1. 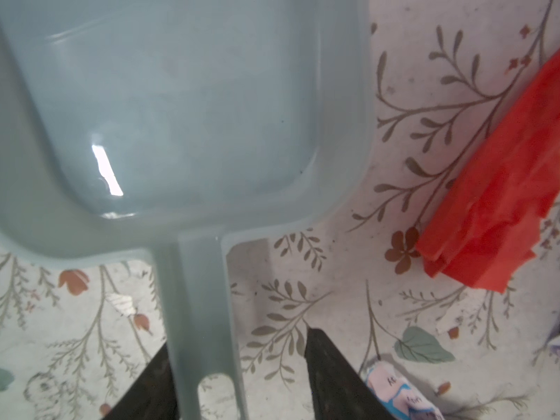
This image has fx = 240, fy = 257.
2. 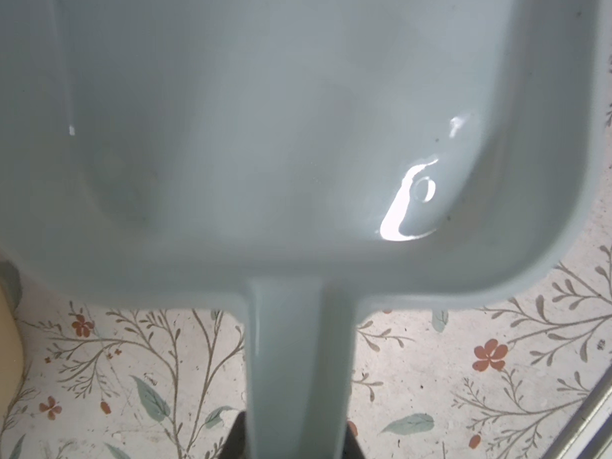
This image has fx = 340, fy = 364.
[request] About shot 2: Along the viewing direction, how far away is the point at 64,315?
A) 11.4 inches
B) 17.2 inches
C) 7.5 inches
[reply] C
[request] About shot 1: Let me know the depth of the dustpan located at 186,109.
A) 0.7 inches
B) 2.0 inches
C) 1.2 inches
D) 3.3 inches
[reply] D
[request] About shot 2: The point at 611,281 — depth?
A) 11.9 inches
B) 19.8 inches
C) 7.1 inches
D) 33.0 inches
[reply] C
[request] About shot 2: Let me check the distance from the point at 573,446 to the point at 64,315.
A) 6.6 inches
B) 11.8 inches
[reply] B
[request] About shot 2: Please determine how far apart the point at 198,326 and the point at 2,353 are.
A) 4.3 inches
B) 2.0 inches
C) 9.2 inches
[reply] A
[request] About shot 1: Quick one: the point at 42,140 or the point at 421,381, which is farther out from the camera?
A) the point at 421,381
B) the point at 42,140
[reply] A
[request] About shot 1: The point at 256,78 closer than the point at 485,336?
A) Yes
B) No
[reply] A
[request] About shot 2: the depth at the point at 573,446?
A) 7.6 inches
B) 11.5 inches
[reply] A
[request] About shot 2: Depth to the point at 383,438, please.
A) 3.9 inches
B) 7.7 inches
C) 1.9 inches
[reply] B
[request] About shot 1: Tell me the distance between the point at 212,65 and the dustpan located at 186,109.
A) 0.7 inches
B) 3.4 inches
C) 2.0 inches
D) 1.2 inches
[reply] A
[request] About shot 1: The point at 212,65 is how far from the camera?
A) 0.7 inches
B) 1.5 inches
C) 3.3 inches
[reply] C
